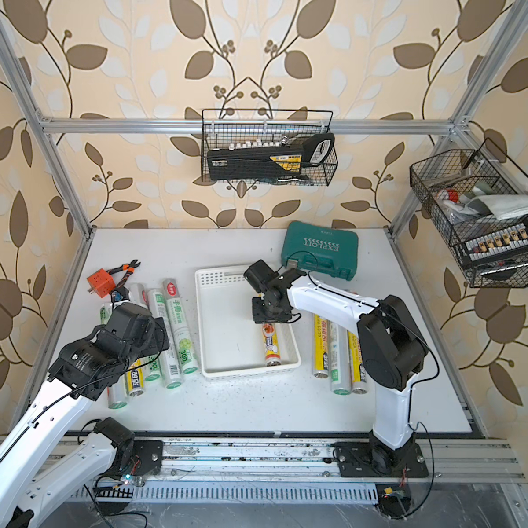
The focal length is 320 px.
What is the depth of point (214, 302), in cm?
102.0
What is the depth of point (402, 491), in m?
0.729
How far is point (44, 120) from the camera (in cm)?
92.0
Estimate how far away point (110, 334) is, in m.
0.528
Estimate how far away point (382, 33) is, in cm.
77.0
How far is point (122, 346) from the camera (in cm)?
51.8
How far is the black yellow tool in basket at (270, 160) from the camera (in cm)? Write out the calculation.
Physical size ~ 9.3 cm
Opposite edges: (268, 142), (273, 178)
Size in pixels = sqrt((273 - 268)**2 + (178 - 142)**2) = 36 px
Depth = focal length * physical size / size in pixels = 320 * 9.3 / 36 = 82.7 cm
